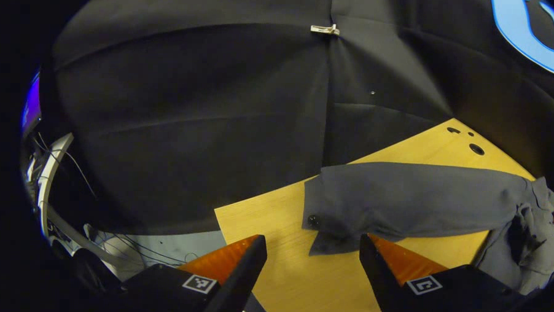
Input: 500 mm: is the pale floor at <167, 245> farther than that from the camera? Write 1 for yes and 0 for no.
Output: 1
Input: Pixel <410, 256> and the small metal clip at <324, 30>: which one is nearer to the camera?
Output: pixel <410, 256>
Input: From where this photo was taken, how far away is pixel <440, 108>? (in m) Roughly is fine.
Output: 0.49
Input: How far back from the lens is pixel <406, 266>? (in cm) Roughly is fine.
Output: 8
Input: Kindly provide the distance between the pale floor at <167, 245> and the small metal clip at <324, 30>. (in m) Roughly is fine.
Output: 1.44
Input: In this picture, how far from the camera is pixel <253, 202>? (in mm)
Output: 271
